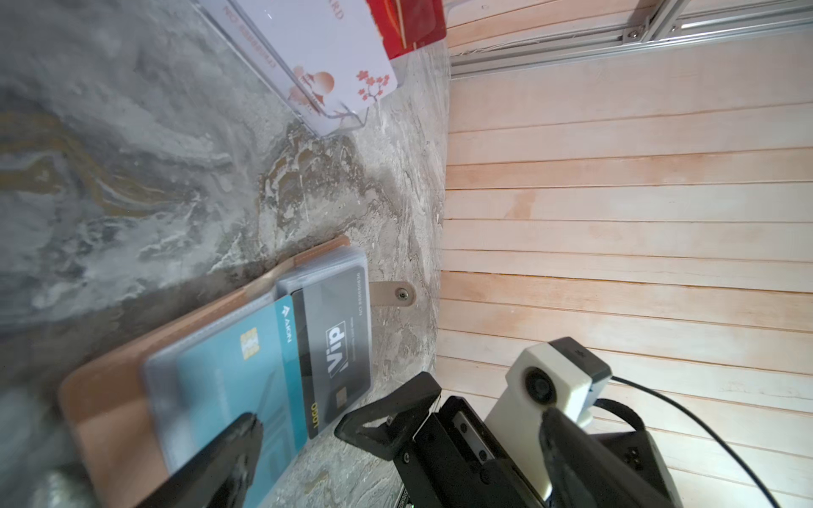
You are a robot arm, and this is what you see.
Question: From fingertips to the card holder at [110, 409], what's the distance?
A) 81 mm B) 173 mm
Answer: A

